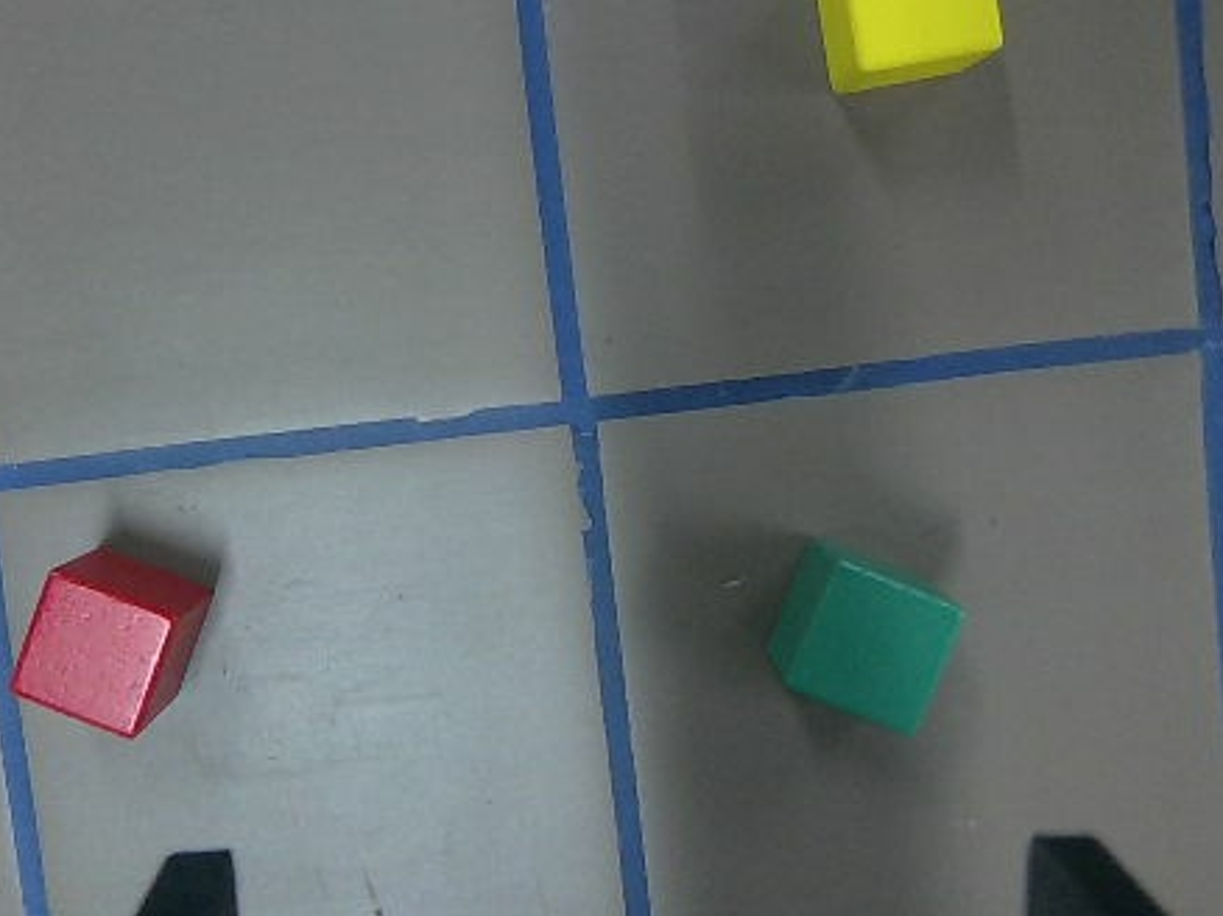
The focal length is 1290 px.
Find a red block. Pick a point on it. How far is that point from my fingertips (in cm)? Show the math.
Where the fingertips would meet: pixel (621, 871), depth ≈ 16.0 cm
Red block: pixel (113, 626), depth ≈ 45.6 cm
Ahead = object depth − fingertip depth = 45.6 − 16.0 = 29.6 cm
Right of the fingertips ≈ -15.6 cm
Down from the fingertips ≈ 2.0 cm
Distance = √(ahead² + right² + down²) = √(29.6² + (-15.6)² + 2.0²) = 33.5 cm
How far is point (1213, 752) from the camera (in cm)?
49.9
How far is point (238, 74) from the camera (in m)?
0.488
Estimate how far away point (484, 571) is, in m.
0.500
